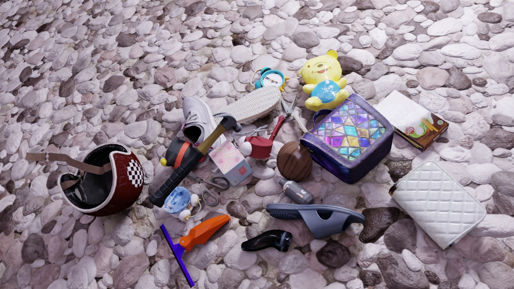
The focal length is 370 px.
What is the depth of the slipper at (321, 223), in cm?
96.2
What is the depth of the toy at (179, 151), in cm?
117.4
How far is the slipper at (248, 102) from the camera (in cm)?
122.9
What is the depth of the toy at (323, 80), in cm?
118.2
